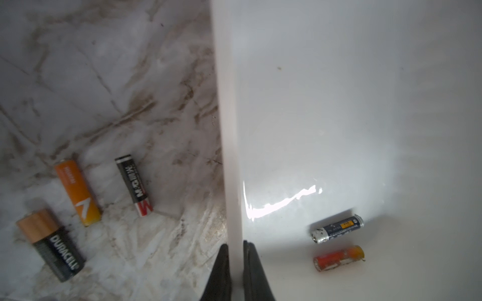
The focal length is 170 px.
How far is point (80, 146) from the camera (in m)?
0.116
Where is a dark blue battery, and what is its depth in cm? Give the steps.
Location: (338, 228)
Opposite edges: (312, 238), (362, 219)
Span in pixels = sqrt((362 - 312)^2 + (238 - 219)^2) = 53 px
Actual span: about 4.6 cm
Depth = focal length * actual span / span in pixels = 170 * 4.6 / 53 = 14.8 cm
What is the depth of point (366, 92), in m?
0.129
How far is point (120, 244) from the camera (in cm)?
13.0
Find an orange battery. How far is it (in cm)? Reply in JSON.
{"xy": [78, 192], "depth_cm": 11.2}
